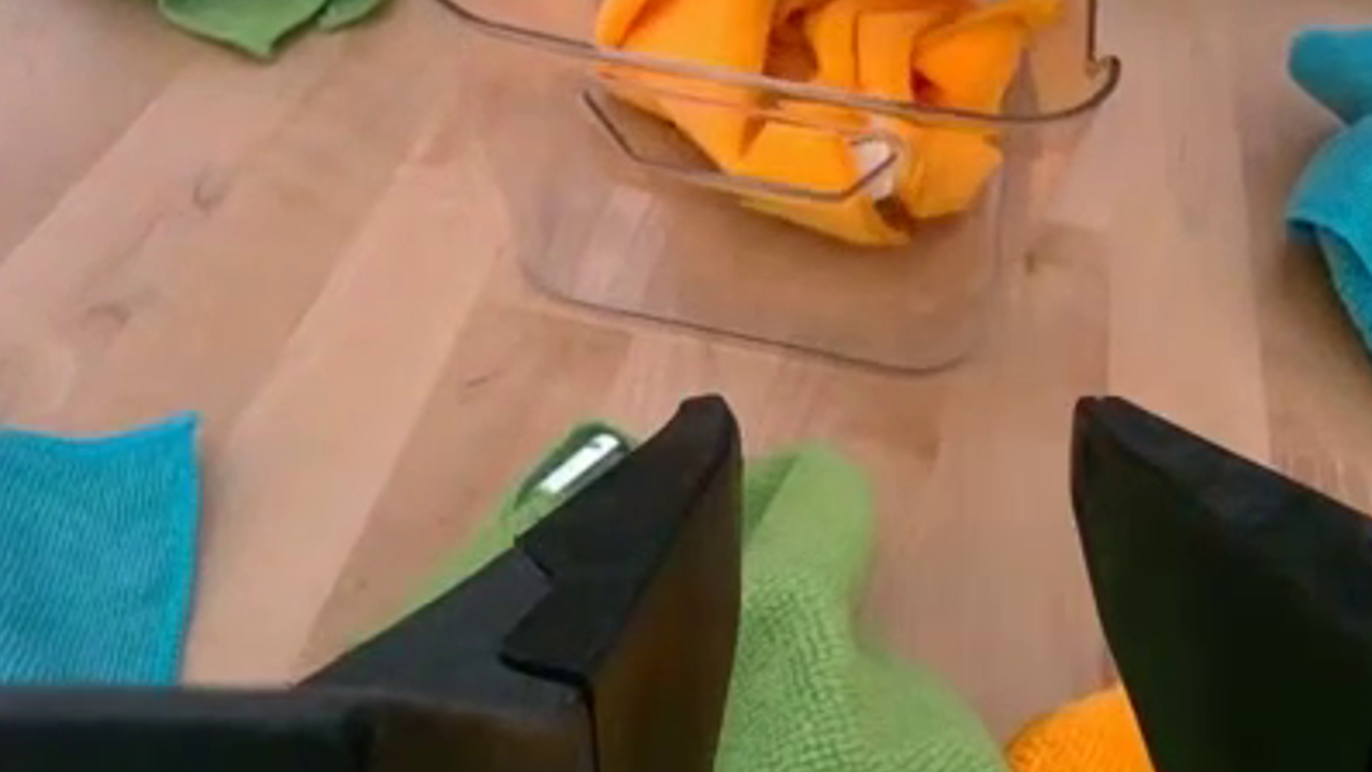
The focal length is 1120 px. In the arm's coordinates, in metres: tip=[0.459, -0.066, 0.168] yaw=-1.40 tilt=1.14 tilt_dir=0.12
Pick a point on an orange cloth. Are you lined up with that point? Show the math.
Orange cloth: at (842, 22)
Going straight down, the gripper lands at: (814, 768)
Error right in the picture ≈ 0.016 m
Error up in the picture ≈ 0.253 m
Picture right, in the arm's axes = (cos(yaw), sin(yaw)) = (cos(-1.40), sin(-1.40)) = (0.170, -0.985)
Picture up, in the arm's axes = (-sin(yaw), cos(yaw)) = (0.985, 0.170)
Move = error right × picture right + error up × picture up = 0.016 × (0.170, -0.985) + 0.253 × (0.985, 0.170) = (0.252, 0.027) m
New position = tip + move = (0.459, -0.066) + (0.252, 0.027) = (0.711, -0.039) m
Distance to move = √(0.252² + 0.027²) = 0.253 m
Lined up (within 0.02 m)? 0.253 ≥ 0.02, so no
